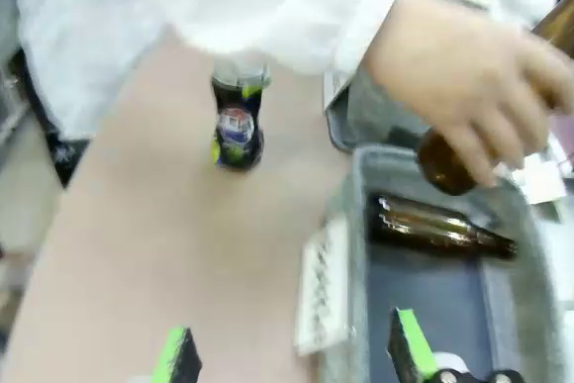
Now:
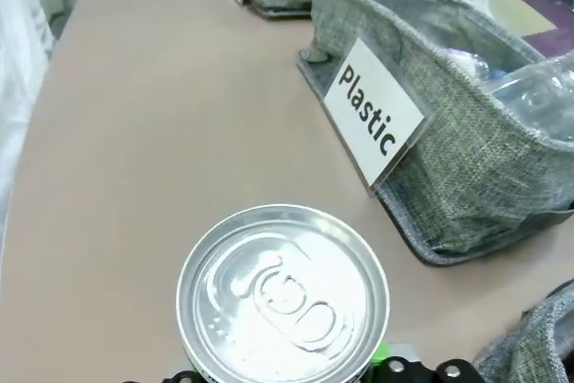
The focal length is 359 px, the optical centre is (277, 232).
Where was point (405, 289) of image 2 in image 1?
[317, 149]
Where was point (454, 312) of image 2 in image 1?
[339, 168]
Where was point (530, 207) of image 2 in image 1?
[391, 120]
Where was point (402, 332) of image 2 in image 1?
[305, 162]
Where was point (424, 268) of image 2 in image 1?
[333, 147]
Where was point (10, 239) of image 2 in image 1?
[135, 77]
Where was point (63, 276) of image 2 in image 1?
[158, 97]
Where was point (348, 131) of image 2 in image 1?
[327, 84]
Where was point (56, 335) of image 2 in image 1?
[144, 115]
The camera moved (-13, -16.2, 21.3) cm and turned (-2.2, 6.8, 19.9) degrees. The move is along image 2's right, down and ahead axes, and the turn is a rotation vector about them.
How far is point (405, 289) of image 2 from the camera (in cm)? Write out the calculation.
Match in image 1: (317, 149)
Lens distortion: too large to triangulate
Depth by eye ~ 22.9 cm
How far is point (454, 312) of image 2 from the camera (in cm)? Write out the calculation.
Match in image 1: (339, 168)
Lens distortion: too large to triangulate
Depth by eye ~ 22.1 cm
